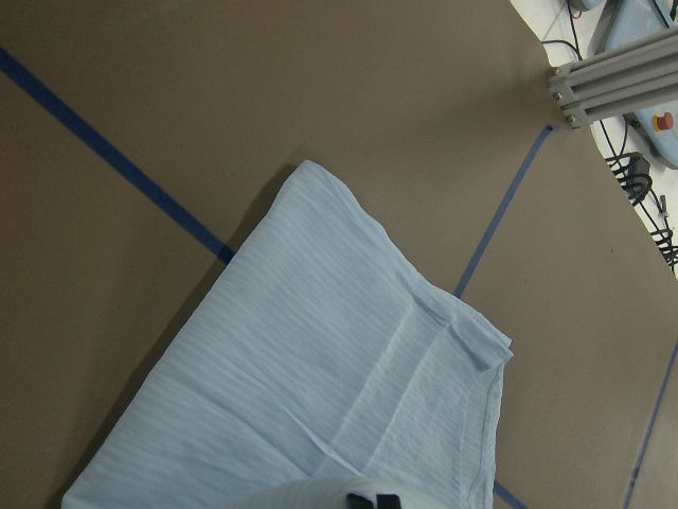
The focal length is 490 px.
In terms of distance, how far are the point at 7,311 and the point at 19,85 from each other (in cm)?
12.6

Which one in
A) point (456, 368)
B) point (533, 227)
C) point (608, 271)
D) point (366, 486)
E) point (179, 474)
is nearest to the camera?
point (366, 486)

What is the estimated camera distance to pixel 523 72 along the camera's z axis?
0.53m

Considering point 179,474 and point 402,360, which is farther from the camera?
point 402,360

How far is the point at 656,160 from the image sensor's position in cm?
89.9

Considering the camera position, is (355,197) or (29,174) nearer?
(29,174)

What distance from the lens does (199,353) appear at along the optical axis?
322mm

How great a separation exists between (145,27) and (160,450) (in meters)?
0.27

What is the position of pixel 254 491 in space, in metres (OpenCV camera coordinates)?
(-0.059, 0.162, 0.342)

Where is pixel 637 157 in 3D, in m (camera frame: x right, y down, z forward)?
(0.508, -0.171, 0.840)

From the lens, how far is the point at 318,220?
0.38m

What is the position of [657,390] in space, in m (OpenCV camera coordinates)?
(0.431, 0.181, 0.665)

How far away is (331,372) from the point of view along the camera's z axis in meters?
0.38

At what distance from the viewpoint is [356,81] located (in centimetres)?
40.4

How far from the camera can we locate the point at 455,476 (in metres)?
0.45

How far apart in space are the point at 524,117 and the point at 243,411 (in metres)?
0.41

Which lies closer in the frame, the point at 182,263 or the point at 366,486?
the point at 366,486

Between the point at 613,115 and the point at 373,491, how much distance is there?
0.51 meters

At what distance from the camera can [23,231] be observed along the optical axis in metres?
0.27

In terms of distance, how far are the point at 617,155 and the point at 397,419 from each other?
0.65 m

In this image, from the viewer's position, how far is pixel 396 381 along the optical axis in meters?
0.41

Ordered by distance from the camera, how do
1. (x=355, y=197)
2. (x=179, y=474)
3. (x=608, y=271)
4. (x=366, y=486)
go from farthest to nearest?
(x=608, y=271) → (x=355, y=197) → (x=179, y=474) → (x=366, y=486)
